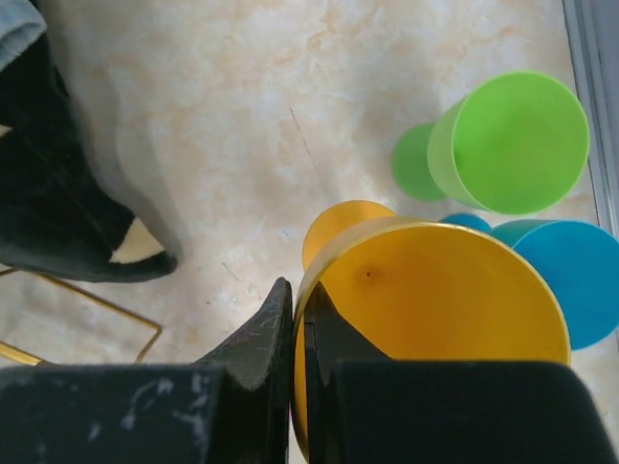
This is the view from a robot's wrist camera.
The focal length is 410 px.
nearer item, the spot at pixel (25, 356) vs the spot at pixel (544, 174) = spot at pixel (544, 174)
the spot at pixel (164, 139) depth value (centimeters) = 39.1
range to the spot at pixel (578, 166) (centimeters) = 24.3
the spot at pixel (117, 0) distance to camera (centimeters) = 37.6
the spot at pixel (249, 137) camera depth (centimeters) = 39.3
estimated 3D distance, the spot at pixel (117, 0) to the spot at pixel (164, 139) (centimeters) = 13.3
